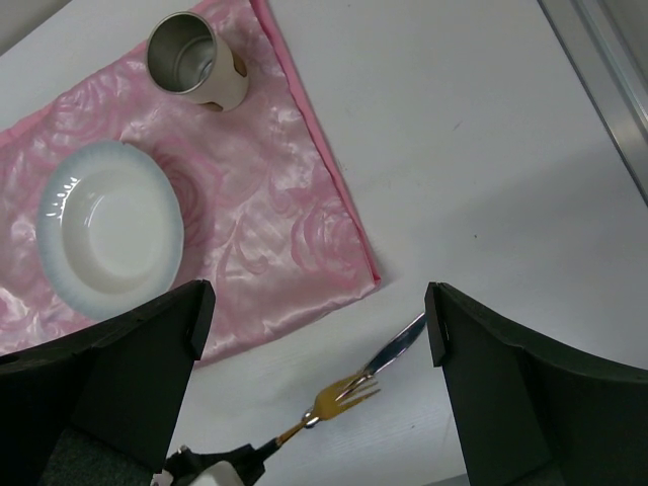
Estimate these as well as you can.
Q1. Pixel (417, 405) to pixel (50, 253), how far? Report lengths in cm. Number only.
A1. 46.3

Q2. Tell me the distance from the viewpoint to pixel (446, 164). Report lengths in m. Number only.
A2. 0.394

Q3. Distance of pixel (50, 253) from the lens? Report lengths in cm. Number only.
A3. 47.8

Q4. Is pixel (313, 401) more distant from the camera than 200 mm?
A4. yes

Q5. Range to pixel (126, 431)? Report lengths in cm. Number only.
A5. 9.3

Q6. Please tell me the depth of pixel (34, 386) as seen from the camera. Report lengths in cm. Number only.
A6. 6.5

